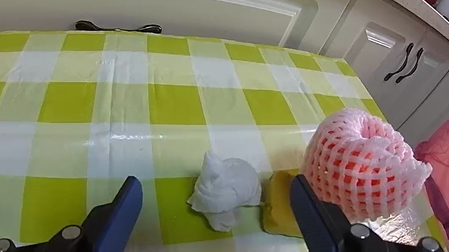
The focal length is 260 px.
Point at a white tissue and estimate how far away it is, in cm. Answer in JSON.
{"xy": [226, 184], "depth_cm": 17.2}
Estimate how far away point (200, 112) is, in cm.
27.2
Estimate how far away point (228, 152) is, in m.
0.248
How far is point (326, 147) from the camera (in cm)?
15.9
